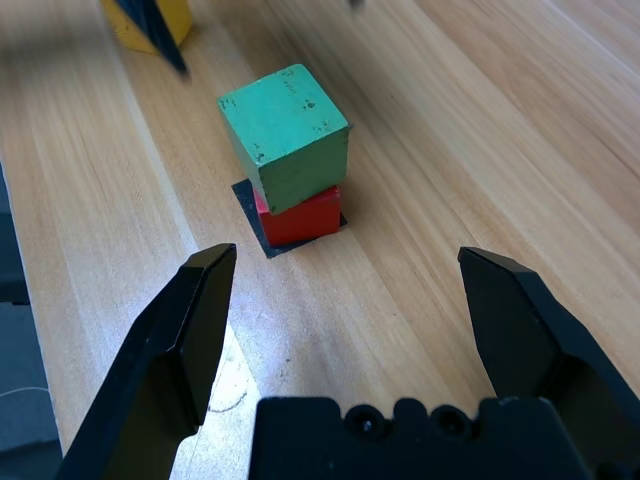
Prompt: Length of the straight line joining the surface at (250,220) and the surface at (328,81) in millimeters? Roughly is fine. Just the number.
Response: 123

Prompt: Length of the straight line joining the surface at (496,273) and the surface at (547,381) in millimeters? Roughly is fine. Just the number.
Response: 31

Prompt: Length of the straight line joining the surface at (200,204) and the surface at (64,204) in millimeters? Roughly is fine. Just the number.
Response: 85

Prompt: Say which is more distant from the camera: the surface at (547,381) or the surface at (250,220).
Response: surface at (250,220)

